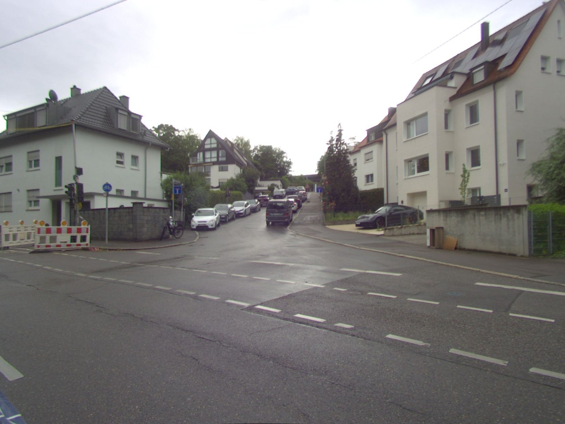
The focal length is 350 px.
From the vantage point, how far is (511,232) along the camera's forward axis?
11.3 meters

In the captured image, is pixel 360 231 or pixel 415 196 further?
pixel 415 196

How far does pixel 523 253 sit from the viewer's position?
431 inches

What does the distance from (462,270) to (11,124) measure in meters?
33.9

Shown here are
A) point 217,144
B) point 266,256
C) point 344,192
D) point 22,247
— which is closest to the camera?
point 266,256

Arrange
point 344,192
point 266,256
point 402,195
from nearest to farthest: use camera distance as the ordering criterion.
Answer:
point 266,256 → point 402,195 → point 344,192

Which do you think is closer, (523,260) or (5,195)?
(523,260)

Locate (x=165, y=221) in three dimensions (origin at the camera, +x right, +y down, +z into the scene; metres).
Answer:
(-6.37, 0.50, 18.76)

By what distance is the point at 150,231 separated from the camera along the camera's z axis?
17968 millimetres

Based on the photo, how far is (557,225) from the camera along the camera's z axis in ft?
37.0

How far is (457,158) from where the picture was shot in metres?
26.1

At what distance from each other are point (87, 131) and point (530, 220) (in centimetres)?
2626

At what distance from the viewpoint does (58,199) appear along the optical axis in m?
24.7

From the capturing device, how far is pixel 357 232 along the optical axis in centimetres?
2094

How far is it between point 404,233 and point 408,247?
4.74 m

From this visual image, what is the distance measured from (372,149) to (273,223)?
917 inches

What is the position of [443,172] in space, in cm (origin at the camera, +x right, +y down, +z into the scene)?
(1150, -277, 2588)

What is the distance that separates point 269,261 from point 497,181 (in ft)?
62.7

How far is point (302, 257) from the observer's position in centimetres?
1159

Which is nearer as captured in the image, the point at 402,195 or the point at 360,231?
the point at 360,231

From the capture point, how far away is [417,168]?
28.3m

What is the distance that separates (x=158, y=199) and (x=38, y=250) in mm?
17079

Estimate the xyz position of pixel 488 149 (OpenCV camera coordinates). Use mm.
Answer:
(13356, -3925, 23668)
